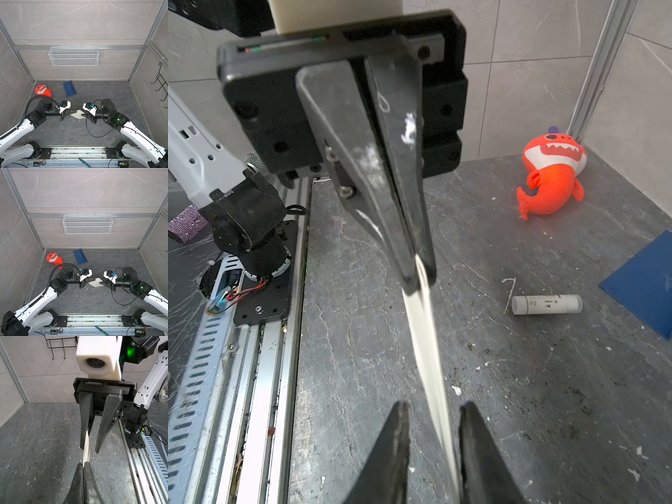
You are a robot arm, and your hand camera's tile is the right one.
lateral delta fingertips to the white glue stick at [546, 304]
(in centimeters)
For the white glue stick at [546, 304]: 16.3 centimeters right.
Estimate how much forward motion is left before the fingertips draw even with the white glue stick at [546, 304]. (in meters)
0.266 meters in the pointing direction.
